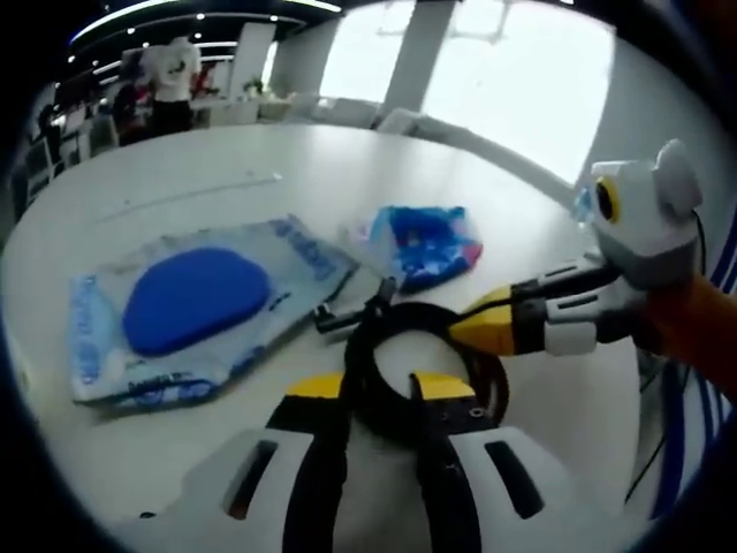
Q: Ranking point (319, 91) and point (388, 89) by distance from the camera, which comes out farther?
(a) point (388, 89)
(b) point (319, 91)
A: (b) point (319, 91)
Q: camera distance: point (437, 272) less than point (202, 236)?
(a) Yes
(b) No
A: (b) No
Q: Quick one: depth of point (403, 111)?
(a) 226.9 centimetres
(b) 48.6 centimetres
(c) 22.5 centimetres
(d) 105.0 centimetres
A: (d) 105.0 centimetres
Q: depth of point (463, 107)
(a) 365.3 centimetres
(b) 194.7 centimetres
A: (b) 194.7 centimetres
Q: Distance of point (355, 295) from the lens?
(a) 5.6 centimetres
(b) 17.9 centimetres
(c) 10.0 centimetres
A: (b) 17.9 centimetres
